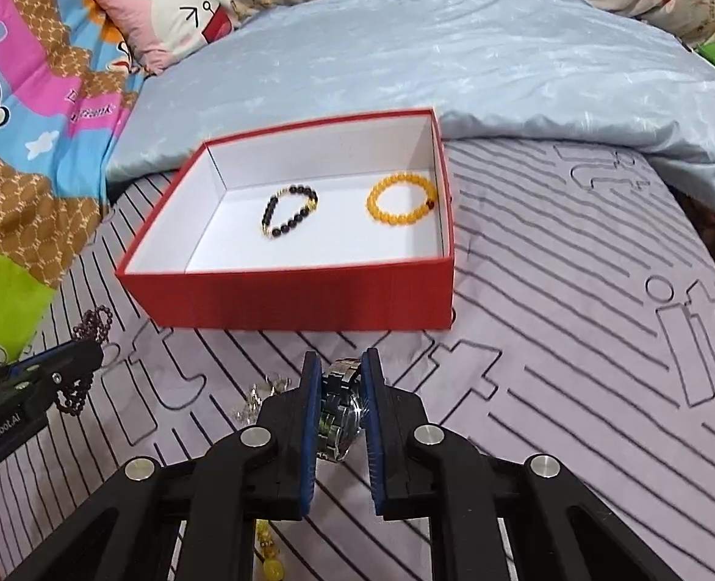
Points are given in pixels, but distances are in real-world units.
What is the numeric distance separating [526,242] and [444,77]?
0.267m

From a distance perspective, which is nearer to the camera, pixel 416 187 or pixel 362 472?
pixel 362 472

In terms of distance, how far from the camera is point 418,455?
7.3 centimetres

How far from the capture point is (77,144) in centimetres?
44.7

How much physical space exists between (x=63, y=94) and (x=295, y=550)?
0.758 meters

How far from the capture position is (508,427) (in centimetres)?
19.1

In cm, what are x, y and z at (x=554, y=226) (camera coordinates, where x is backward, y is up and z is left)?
(-27.3, 5.0, -15.9)

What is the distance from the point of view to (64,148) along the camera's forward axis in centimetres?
44.0

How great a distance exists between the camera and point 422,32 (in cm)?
56.8

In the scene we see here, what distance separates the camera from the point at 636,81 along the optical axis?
378mm

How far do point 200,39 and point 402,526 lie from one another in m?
1.081

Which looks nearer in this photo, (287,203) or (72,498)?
(72,498)

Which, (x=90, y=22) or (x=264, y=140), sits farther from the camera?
(x=90, y=22)

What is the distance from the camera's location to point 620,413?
0.576 feet

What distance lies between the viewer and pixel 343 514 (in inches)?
7.05

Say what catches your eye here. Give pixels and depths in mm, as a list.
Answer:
- silver watch (340, 416): 121 mm
- red box (291, 293): 220 mm

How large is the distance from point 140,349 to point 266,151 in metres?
0.219

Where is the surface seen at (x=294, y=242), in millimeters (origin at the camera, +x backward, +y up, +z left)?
(-313, 40, 52)
